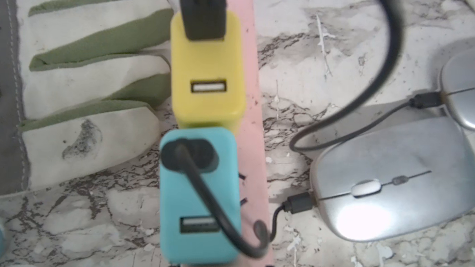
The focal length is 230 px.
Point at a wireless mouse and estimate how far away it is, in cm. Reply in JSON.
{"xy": [397, 180], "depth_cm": 12.8}
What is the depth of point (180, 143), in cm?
7.2
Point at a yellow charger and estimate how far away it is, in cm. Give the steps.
Pixel: (208, 82)
Opposite edges: (171, 73), (243, 70)
Apparent size = sqrt((243 - 171)**2 + (73 - 70)**2) = 72 px
Actual size ~ 2.5 cm
Distance from the camera = focal length * actual size / apparent size = 230 * 2.5 / 72 = 8.0 cm
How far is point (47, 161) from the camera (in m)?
0.14
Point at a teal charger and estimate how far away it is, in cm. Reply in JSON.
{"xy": [194, 242], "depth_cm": 7.0}
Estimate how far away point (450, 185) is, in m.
0.13
